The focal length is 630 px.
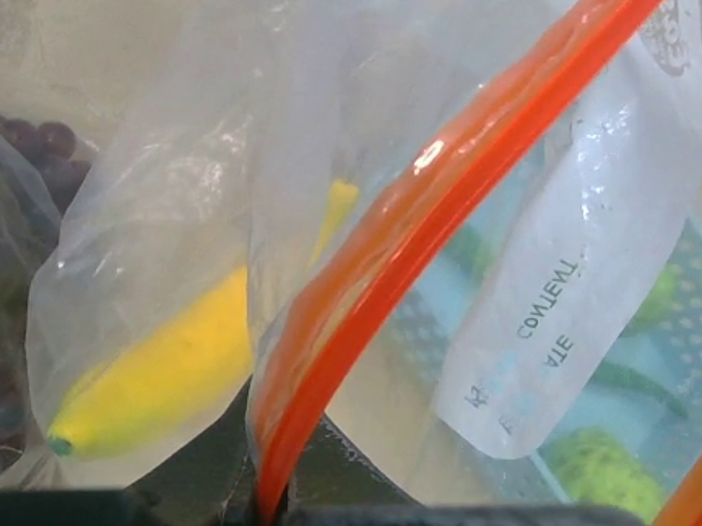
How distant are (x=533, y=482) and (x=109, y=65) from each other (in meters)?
0.35

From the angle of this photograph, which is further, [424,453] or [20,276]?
[424,453]

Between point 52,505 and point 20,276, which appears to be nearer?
point 52,505

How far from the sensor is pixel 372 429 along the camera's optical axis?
386 millimetres

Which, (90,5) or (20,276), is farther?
(90,5)

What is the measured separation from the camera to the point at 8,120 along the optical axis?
0.29 metres

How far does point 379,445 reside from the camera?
1.264ft

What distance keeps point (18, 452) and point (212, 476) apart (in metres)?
0.18

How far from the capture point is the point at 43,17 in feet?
1.13

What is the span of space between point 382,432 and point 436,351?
2.37 inches

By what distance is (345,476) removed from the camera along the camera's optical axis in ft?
0.28

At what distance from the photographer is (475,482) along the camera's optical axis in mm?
401

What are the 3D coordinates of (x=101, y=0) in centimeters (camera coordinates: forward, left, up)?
(36.1, 14.6, 15.3)

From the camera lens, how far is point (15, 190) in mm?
234

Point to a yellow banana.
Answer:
[163, 370]

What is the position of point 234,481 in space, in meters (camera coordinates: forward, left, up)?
(0.081, 0.015, -0.028)

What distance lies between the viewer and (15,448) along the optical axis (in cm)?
22.3

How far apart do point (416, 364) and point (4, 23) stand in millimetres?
311
